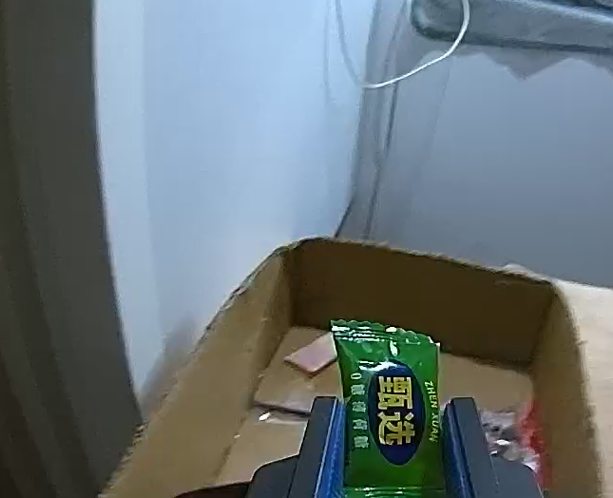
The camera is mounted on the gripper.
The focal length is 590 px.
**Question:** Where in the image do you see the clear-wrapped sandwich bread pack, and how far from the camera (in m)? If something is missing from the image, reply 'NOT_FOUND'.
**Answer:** NOT_FOUND

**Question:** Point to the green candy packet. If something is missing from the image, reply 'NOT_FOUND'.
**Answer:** (390,419)

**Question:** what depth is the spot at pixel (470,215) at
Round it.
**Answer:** I'd estimate 0.86 metres.

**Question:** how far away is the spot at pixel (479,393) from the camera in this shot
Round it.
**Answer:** Approximately 0.31 metres.

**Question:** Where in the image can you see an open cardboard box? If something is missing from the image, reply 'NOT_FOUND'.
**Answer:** (561,355)

